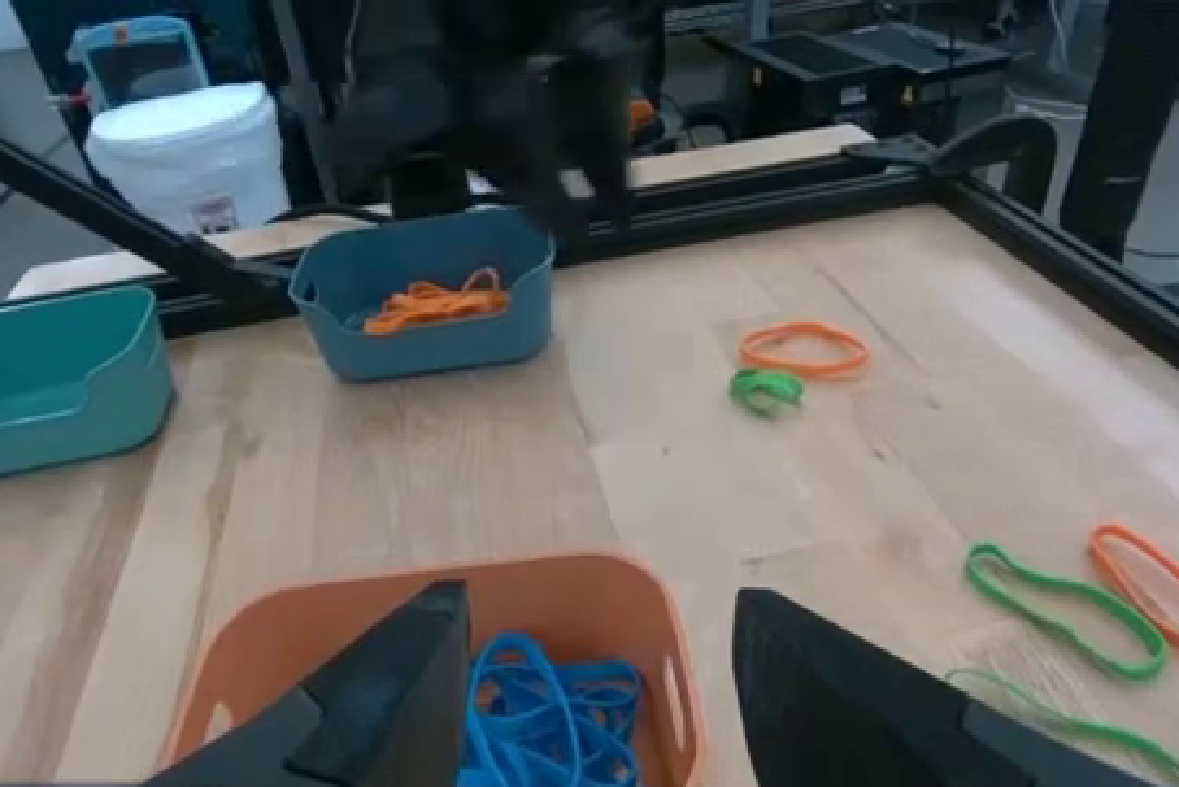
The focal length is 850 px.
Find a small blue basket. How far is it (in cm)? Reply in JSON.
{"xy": [362, 263], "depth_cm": 55.0}
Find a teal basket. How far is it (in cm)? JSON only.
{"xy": [22, 388], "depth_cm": 53.2}
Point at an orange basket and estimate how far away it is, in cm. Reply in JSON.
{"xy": [588, 601], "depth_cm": 29.7}
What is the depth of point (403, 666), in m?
0.08
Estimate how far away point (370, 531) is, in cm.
40.3
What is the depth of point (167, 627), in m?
0.37
